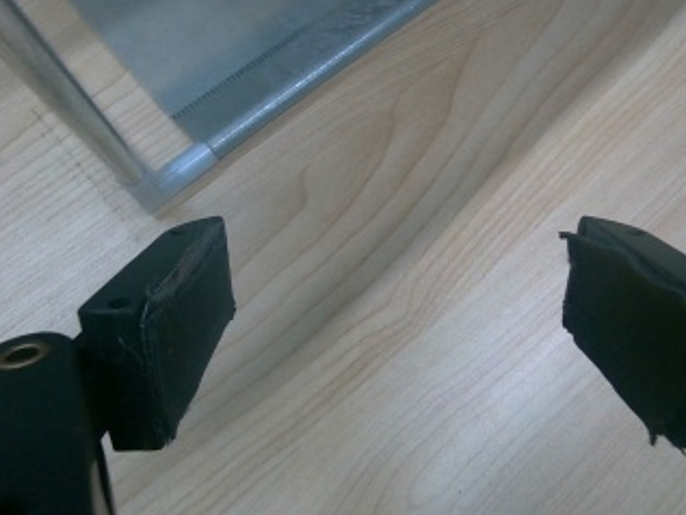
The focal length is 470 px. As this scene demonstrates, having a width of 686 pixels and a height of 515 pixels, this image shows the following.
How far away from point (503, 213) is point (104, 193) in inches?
6.63

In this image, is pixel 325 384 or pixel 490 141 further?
pixel 490 141

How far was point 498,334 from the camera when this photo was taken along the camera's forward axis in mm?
193

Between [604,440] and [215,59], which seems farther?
[215,59]

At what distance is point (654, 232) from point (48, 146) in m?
0.27

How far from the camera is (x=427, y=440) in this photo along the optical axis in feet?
0.60

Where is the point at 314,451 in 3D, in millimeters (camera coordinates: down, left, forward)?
(74, 10, 179)

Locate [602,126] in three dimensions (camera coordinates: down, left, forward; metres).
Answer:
(-0.063, -0.125, 0.218)

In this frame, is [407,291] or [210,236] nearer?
[210,236]

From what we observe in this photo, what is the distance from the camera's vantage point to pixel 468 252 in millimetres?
200

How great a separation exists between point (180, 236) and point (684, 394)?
9.4cm

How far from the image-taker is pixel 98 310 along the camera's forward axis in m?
0.07

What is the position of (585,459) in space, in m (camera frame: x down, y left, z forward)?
(0.082, -0.098, 0.183)

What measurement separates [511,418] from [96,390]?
0.16 metres

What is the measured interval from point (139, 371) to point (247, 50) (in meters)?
0.18

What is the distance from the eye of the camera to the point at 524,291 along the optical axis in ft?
0.65

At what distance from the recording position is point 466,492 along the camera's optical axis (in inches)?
7.01

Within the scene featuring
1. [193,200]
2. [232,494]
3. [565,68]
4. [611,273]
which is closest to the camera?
[611,273]

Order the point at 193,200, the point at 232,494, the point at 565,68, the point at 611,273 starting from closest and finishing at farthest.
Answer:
1. the point at 611,273
2. the point at 232,494
3. the point at 193,200
4. the point at 565,68

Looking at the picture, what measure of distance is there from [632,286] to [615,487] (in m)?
0.15

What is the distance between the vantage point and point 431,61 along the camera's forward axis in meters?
0.22

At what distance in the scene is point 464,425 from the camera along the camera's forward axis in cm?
18.4

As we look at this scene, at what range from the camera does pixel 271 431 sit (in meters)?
0.18
